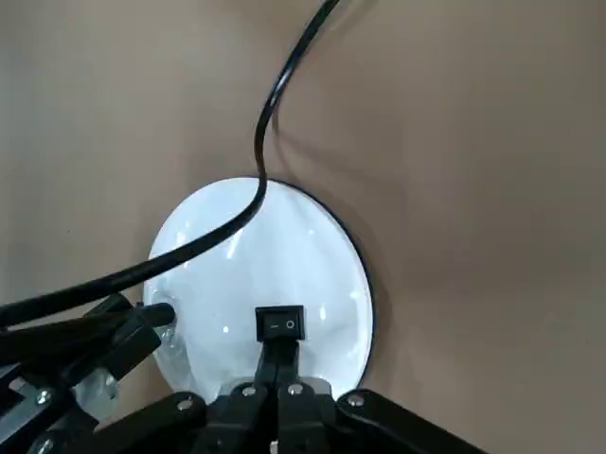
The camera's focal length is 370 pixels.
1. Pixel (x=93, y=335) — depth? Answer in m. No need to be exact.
Somewhere near 0.16 meters.
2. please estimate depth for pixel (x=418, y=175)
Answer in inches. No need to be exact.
Pixel (x=418, y=175) sits about 7 inches away.
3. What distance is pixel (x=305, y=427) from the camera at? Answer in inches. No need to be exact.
It's about 3 inches away.
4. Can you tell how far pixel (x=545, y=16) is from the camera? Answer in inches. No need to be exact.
About 6 inches.
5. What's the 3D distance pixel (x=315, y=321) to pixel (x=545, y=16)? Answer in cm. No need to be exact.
Approximately 17 centimeters.
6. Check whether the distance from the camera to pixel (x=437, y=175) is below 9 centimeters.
Nope.
